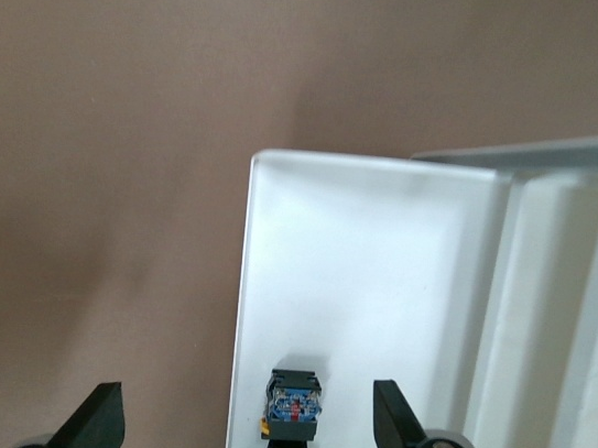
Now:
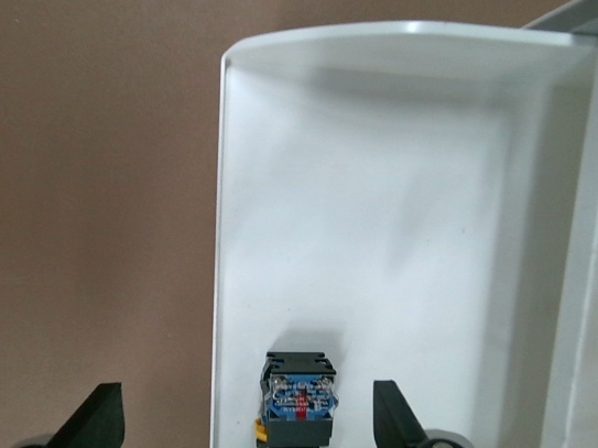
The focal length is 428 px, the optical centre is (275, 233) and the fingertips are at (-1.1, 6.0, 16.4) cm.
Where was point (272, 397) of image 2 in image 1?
[274, 404]
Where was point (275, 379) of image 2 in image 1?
[277, 391]
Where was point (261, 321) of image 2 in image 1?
[270, 347]
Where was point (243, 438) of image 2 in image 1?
[251, 431]
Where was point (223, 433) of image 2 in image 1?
[236, 426]
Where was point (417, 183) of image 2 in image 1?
[390, 254]
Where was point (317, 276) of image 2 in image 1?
[313, 317]
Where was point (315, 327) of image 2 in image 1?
[309, 354]
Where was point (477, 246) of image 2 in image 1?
[434, 300]
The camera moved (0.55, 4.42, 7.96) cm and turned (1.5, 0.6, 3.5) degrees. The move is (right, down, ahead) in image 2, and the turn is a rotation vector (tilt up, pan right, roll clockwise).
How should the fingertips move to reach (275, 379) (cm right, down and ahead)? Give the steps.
Match in image 1: (277, 391)
Lens distortion: small, but the parallax is too slight for a reliable depth
Estimated depth ≈ 20.8 cm
Right of the camera = (x - centre x) * depth / focal length = (275 - 275) * 20.8 / 428 = 0.0 cm
Down from the camera = (y - centre y) * depth / focal length = (379 - 233) * 20.8 / 428 = 7.1 cm
From the fingertips = (right, down, depth) - fingertips = (0.0, 7.1, 20.8) - (-1.1, 6.0, 16.4) = (1.1, 1.1, 4.4) cm
Between the fingers? no
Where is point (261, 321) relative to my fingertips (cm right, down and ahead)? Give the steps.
Match in image 1: (270, 347)
Lens distortion: small
Without the rotation = (270, 347) rotated by (-1.5, -0.6, -3.5) degrees = (273, 359)
Parallax in y = 359 - 321 = 38 px
Pixels from centre = 359 - 233 = 126 px
Depth = (focal length * move down - pixels from centre * move ahead) / parallax = (428 * 4.42 - 126 * 7.96) / 38 = (1891.76 - 1002.96) / 38 = 888.8 / 38 = 23.4 cm
Right of the camera = (x - centre x) * depth / focal length = (261 - 275) * 23.4 / 428 = -0.8 cm
Down from the camera = (y - centre y) * depth / focal length = (321 - 233) * 23.4 / 428 = 4.8 cm
From the fingertips = (right, down, depth) - fingertips = (-0.8, 4.8, 23.4) - (-1.1, 6.0, 16.4) = (0.3, -1.2, 7.0) cm
Between the fingers? no
